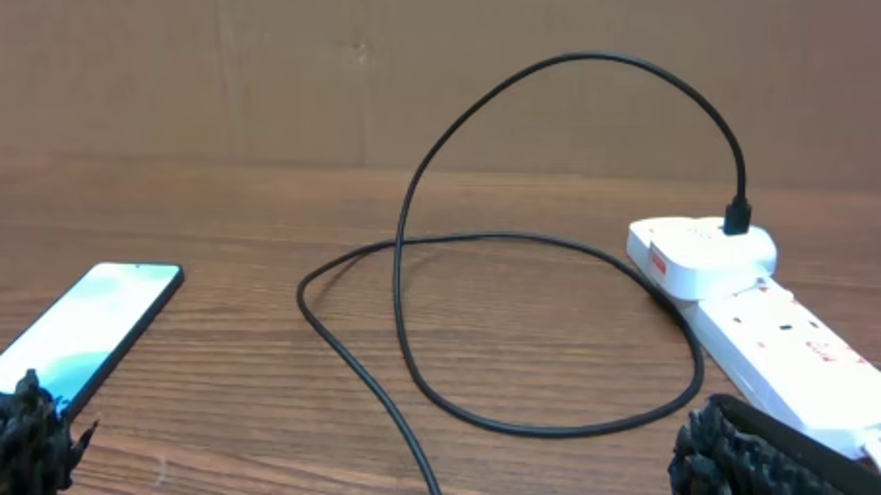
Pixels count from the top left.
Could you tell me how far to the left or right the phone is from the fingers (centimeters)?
Relative to the jaws, the side-to-side position of the phone is 20.3 centimeters left.

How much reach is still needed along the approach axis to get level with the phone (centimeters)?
Along the gripper's pointing direction, the phone lies ahead of the fingertips by 25.0 centimeters.

